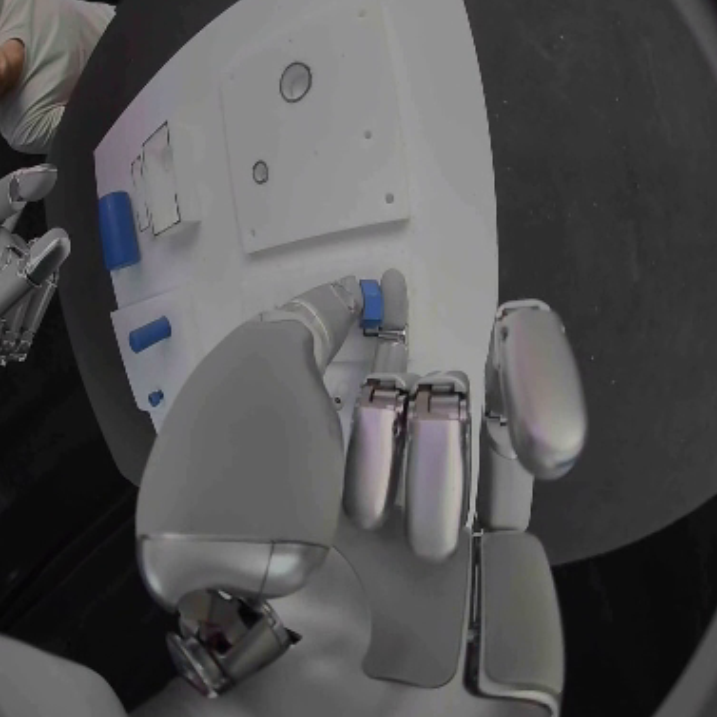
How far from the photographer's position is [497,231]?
12.9cm

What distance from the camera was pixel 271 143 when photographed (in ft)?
0.43

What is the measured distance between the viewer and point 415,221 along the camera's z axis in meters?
0.14

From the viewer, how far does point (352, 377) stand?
17.0 centimetres

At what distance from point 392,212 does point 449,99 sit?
6.2 centimetres

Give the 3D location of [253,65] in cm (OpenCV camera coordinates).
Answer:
(-6.3, -15.1, 11.6)

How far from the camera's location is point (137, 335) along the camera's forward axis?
160 mm

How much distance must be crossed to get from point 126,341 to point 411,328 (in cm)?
30.0

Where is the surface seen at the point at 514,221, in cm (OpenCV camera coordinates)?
(9.0, -6.1, 12.6)

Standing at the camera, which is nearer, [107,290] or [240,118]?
[240,118]

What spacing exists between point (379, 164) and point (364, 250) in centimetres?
4.0

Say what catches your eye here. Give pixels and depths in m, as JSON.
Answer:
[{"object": "raised white square", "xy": [324, 128], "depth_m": 0.122}, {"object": "small blue peg", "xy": [369, 303], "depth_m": 0.134}]

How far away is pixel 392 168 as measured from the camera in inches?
4.87

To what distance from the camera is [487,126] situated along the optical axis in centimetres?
11.0

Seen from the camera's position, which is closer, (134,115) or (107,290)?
(134,115)

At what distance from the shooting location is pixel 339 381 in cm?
17.3

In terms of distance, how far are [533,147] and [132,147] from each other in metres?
0.33

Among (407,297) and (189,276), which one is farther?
(189,276)
